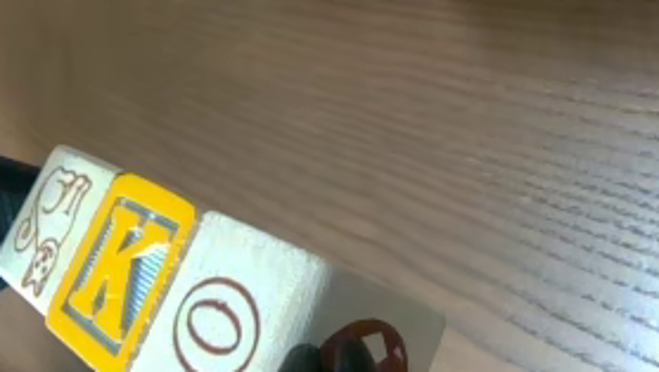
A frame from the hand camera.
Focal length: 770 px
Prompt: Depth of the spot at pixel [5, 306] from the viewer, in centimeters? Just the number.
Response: 54.9

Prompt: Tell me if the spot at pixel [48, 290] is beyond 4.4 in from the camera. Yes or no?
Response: Yes

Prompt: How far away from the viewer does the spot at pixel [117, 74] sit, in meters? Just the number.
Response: 0.375

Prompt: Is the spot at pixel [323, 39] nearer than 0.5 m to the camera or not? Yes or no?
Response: Yes

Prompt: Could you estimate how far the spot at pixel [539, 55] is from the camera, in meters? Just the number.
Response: 0.206

